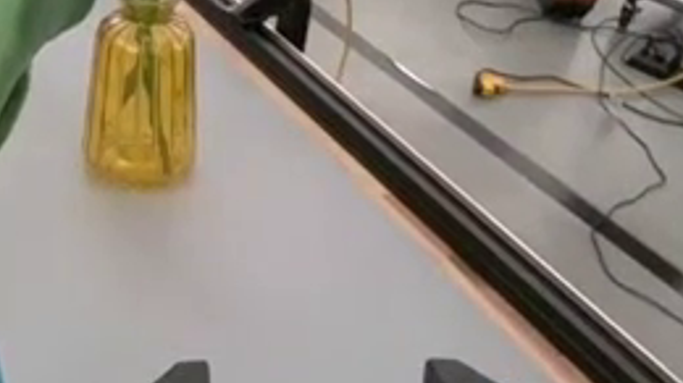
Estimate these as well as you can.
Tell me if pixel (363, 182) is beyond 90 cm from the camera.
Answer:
No
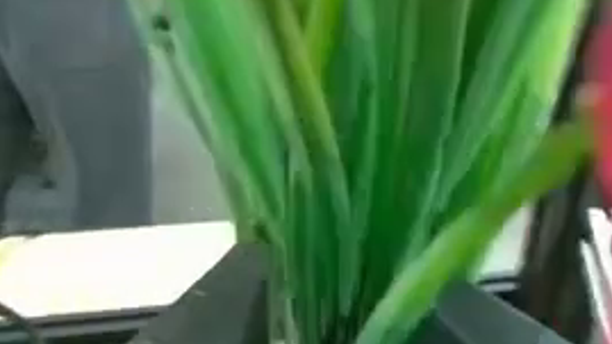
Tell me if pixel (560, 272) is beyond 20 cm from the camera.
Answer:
Yes
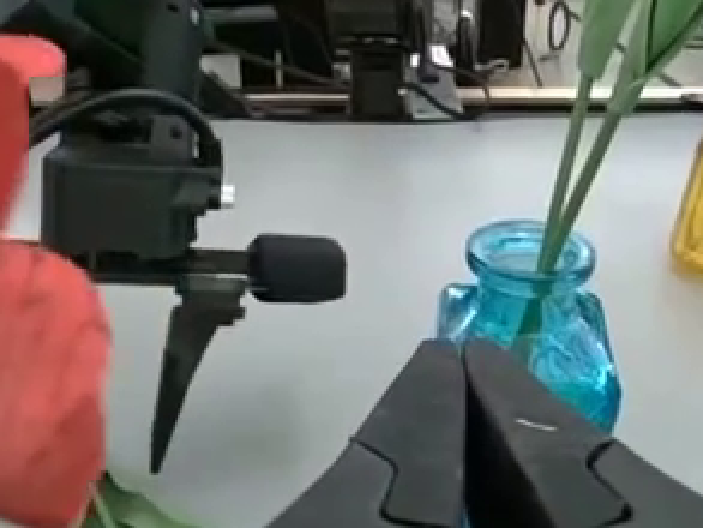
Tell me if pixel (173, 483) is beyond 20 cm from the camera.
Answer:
Yes
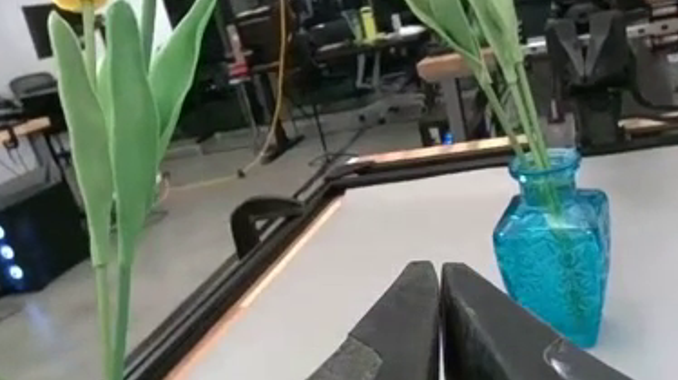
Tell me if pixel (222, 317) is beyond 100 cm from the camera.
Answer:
No
